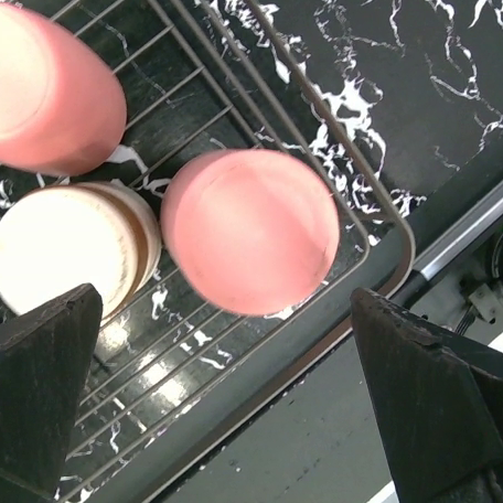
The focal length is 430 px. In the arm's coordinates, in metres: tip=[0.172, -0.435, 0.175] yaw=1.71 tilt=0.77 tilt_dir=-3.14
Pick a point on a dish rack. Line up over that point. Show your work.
Dish rack: pixel (201, 95)
Going straight down, the gripper lands at: (225, 294)
Gap right in the picture ≈ 0.001 m
Gap up in the picture ≈ 0.105 m
Picture right, in the arm's axes = (cos(yaw), sin(yaw)) = (cos(1.71), sin(1.71)) = (-0.139, 0.990)
Picture up, in the arm's axes = (-sin(yaw), cos(yaw)) = (-0.990, -0.139)
Move = gap right × picture right + gap up × picture up = 0.001 × (-0.139, 0.990) + 0.105 × (-0.990, -0.139) = (-0.104, -0.014) m
Goal = tip + move = (0.172, -0.435) + (-0.104, -0.014) = (0.068, -0.449) m
Length of the move = √((-0.104)² + (-0.014)²) = 0.105 m
Lined up already (within 0.02 m)? 0.105 ≥ 0.02, so no
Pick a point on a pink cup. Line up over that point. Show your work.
Pink cup: pixel (249, 221)
Going straight down, the gripper lands at: (225, 294)
Gap right in the picture ≈ 0.009 m
Gap up in the picture ≈ 0.026 m
Picture right, in the arm's axes = (cos(yaw), sin(yaw)) = (cos(1.71), sin(1.71)) = (-0.139, 0.990)
Picture up, in the arm's axes = (-sin(yaw), cos(yaw)) = (-0.990, -0.139)
Move = gap right × picture right + gap up × picture up = 0.009 × (-0.139, 0.990) + 0.026 × (-0.990, -0.139) = (-0.027, 0.005) m
Goal = tip + move = (0.172, -0.435) + (-0.027, 0.005) = (0.145, -0.430) m
Length of the move = √((-0.027)² + 0.005²) = 0.027 m
Lined up already (within 0.02 m)? 0.027 ≥ 0.02, so no
